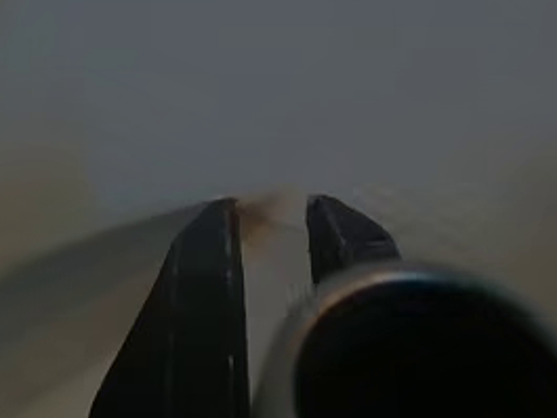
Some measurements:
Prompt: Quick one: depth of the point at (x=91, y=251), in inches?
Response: 4.3 in

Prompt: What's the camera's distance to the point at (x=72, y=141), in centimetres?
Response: 9.6 cm

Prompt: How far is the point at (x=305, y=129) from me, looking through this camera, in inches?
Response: 4.4 in

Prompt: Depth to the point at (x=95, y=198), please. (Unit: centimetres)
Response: 10.2 cm

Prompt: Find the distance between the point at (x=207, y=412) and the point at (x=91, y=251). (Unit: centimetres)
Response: 4.3 cm

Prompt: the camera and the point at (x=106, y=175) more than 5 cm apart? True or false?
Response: true

